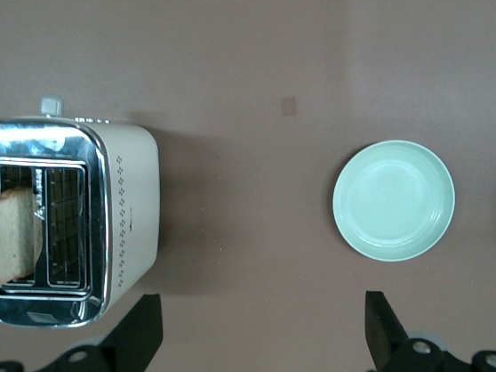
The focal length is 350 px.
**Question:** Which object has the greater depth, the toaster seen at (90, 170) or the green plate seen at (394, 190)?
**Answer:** I think the green plate.

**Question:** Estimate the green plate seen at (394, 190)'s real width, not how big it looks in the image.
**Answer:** 7.9 inches or so.

